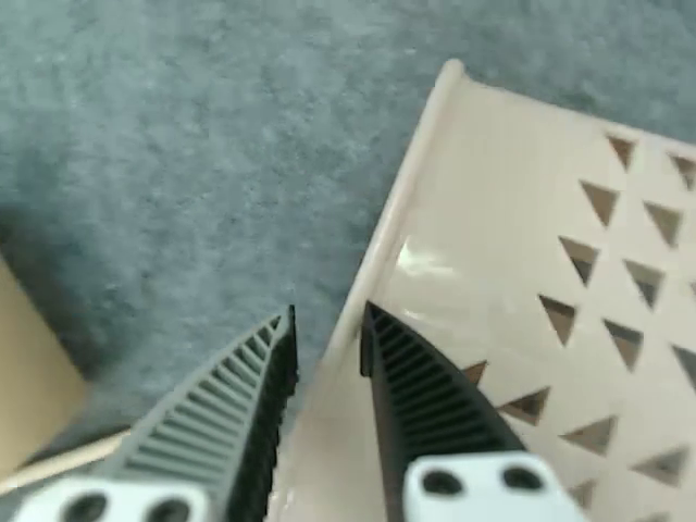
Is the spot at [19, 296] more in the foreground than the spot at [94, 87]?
Yep

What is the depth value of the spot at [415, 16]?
The camera is 0.179 m from the spot at [415, 16].

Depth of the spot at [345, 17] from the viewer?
0.176 m, roughly.

